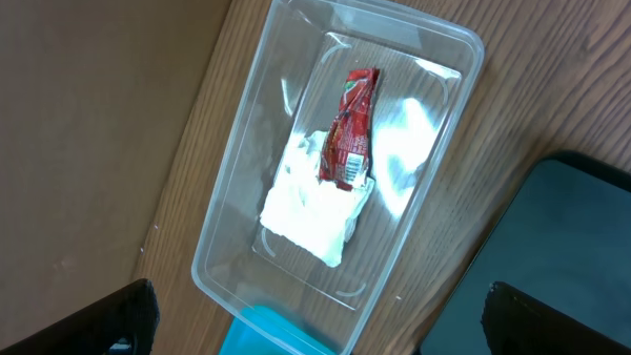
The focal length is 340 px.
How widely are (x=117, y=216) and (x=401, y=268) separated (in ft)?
1.224

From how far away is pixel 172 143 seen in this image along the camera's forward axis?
47.6cm

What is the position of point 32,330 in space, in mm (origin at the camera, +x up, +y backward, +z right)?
(-194, -434, -359)

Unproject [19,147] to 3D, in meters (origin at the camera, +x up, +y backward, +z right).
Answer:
(0.028, -0.312, -0.271)

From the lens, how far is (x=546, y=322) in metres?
0.070

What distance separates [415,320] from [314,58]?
31.5 cm

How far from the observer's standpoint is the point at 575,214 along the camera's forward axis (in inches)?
12.14

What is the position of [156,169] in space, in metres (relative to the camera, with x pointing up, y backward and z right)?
(0.011, -0.475, -0.221)

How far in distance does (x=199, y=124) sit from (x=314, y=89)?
178 mm

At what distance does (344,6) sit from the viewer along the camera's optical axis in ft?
0.960

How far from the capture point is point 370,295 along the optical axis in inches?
15.44

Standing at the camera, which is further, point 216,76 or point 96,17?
point 216,76

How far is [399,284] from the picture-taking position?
38.1cm

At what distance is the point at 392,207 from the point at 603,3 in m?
0.261

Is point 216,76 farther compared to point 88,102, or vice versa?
point 216,76

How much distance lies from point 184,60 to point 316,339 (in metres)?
0.384

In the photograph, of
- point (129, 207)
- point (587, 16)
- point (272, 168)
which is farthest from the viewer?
point (129, 207)

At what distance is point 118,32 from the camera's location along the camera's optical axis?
0.334 metres

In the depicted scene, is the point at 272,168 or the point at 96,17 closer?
the point at 96,17

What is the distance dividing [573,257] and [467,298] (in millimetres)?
104

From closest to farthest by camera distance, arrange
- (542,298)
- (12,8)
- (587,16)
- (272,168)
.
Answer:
(12,8) < (587,16) < (542,298) < (272,168)

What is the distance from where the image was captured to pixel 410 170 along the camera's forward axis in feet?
1.192

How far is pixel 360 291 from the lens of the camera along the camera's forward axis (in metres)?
0.399
